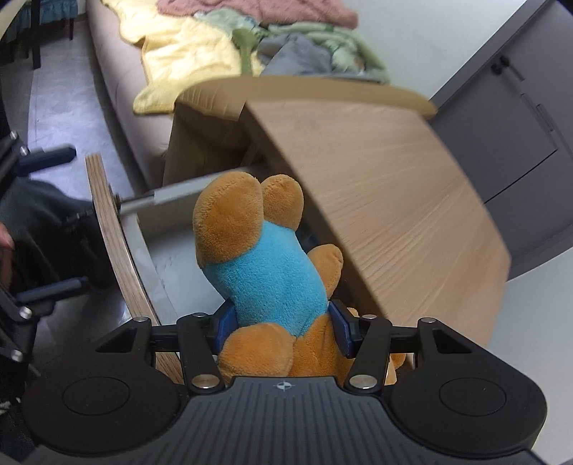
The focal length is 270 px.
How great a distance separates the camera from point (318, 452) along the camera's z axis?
40mm

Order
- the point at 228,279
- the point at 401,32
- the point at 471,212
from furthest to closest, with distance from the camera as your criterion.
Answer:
the point at 401,32 → the point at 471,212 → the point at 228,279

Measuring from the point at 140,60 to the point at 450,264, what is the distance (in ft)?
2.55

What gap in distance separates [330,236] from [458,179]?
390mm

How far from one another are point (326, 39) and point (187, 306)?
0.85 meters

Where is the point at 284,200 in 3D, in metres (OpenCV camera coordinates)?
(-0.001, -0.020, 0.133)

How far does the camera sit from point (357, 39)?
2.262ft

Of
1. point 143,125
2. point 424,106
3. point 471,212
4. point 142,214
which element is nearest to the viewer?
point 142,214

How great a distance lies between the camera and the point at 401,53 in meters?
0.93

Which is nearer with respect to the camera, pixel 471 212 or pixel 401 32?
pixel 471 212

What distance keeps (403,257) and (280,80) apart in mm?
319

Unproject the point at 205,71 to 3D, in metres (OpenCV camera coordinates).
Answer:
(-0.183, -0.385, 0.501)

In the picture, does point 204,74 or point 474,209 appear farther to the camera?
point 204,74

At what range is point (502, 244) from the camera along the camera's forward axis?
44.3 centimetres

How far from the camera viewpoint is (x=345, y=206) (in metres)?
0.24

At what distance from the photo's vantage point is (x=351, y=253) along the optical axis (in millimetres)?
219

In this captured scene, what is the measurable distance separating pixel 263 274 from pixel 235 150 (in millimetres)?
233

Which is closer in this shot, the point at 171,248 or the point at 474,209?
the point at 171,248

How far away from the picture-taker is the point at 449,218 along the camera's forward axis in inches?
13.44

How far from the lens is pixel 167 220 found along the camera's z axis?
255mm

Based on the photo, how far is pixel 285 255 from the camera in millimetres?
126

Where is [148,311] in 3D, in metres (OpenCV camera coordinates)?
(-0.093, 0.047, 0.158)

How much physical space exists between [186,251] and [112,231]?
0.12m
